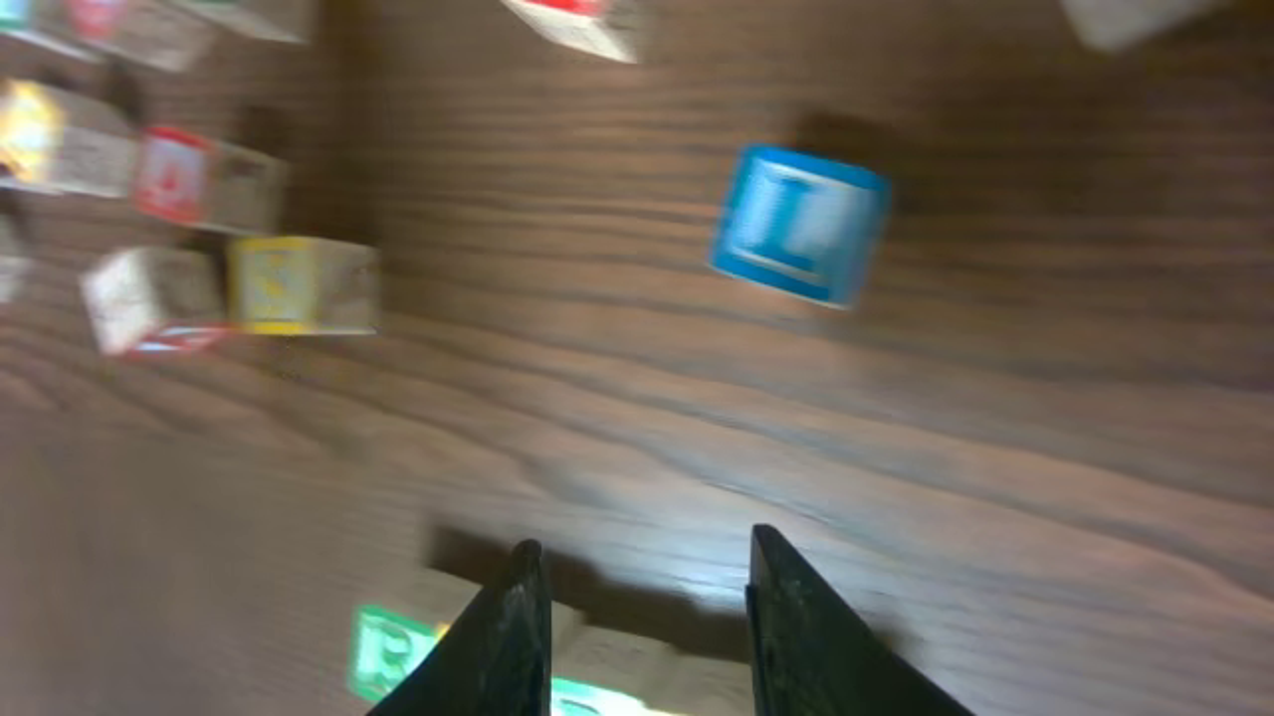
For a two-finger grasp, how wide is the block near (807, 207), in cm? About 3.3 centimeters.
